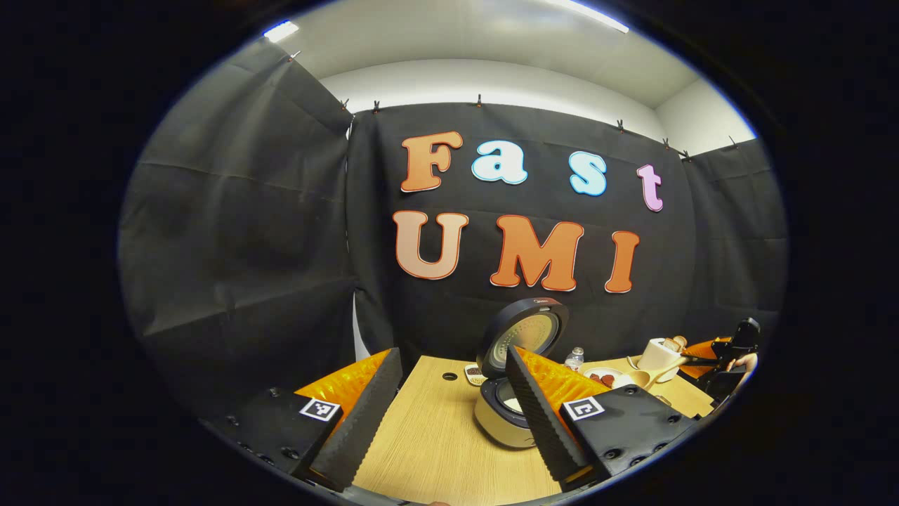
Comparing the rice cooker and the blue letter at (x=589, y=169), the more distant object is the blue letter.
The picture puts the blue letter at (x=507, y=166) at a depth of 84.9 centimetres.
